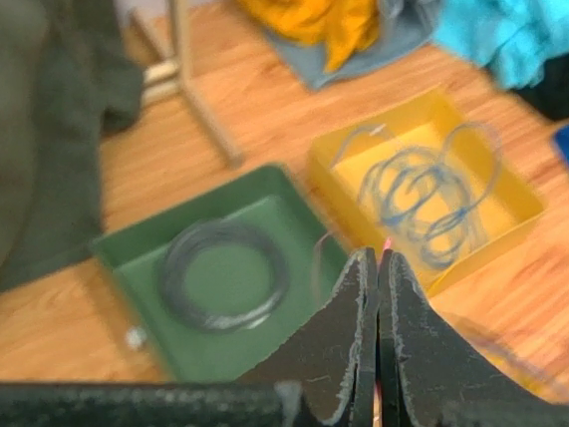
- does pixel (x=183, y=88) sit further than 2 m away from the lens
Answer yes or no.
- no
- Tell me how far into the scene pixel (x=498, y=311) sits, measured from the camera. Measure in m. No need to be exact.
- About 0.65 m.
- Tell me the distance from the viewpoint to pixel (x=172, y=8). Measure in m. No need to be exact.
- The depth is 0.68 m.
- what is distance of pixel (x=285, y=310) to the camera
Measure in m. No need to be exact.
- It's about 0.64 m away.
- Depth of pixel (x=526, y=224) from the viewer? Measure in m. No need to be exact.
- Pixel (x=526, y=224) sits about 0.65 m away.
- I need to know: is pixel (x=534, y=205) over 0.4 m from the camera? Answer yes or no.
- yes
